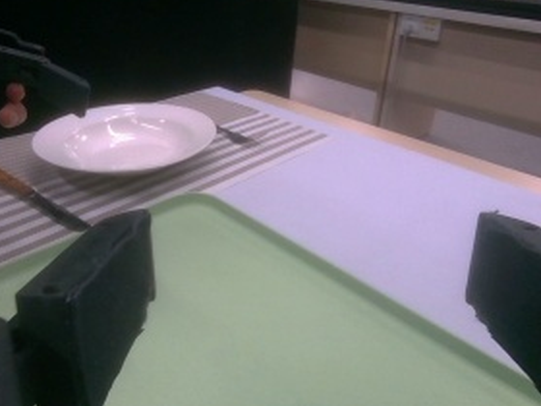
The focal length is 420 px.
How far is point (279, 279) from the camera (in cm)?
35.3
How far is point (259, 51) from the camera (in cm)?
115.8
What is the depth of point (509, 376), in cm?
27.4
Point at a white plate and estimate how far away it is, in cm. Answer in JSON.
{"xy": [122, 136], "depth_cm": 55.5}
